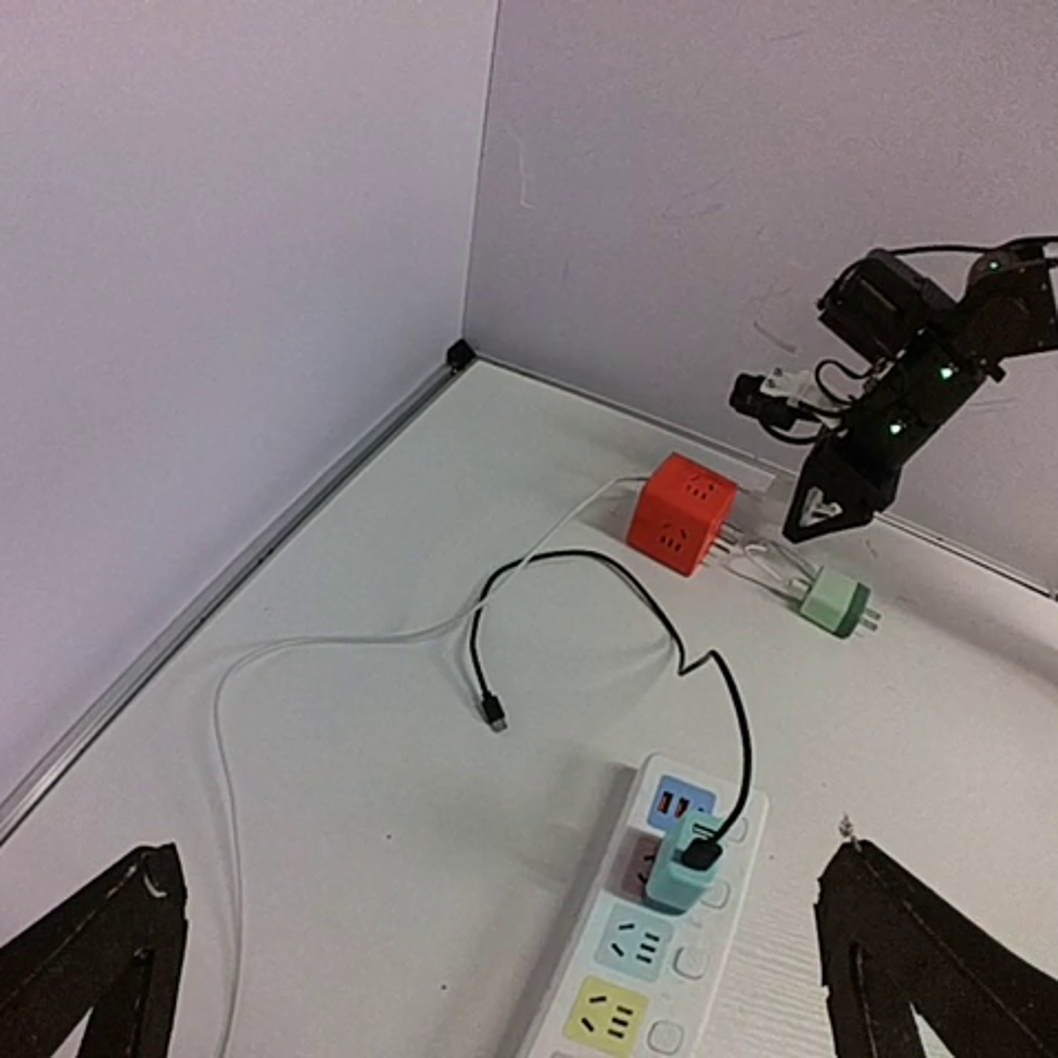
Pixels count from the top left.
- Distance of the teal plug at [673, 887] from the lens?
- Close to 32.0 centimeters.
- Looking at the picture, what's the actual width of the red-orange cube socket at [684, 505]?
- Looks like 6.2 centimeters.
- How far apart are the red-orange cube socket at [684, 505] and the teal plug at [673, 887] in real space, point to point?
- approx 28.1 centimeters
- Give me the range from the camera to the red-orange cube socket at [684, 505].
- Maybe 52.8 centimeters.
